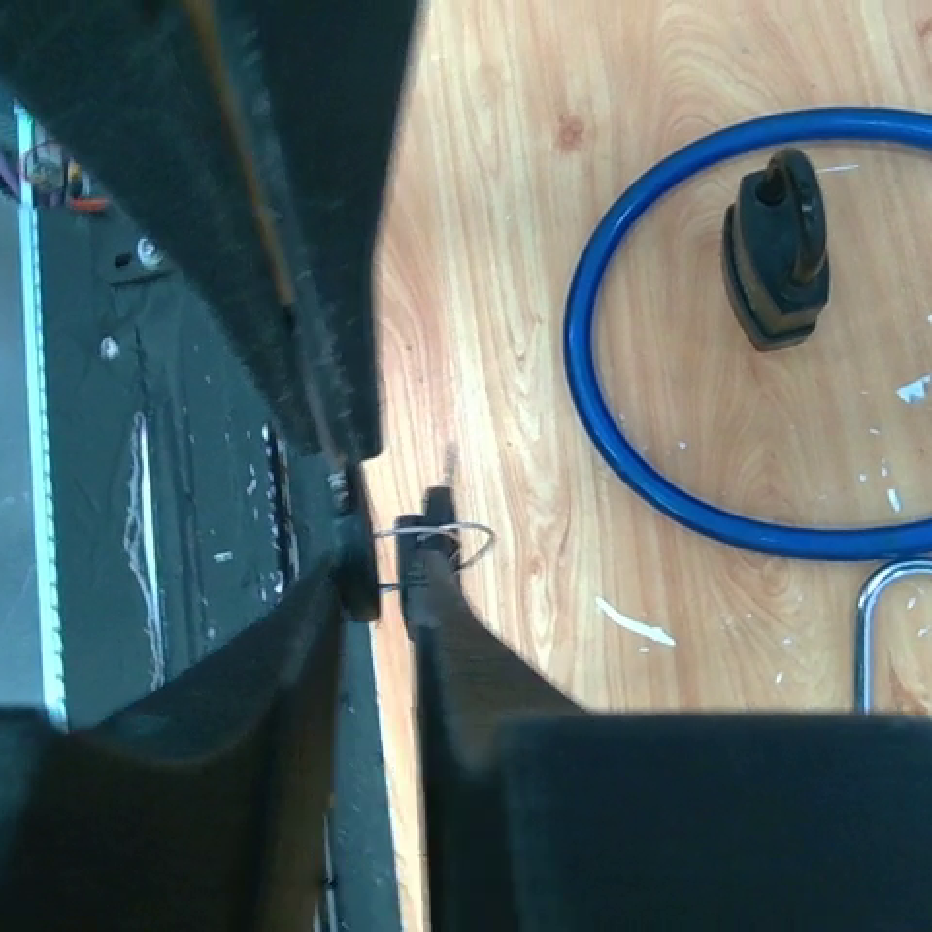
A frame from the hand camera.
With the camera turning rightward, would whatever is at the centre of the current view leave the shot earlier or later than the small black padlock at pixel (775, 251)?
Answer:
Earlier.
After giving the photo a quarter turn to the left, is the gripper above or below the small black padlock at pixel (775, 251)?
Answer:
Below.
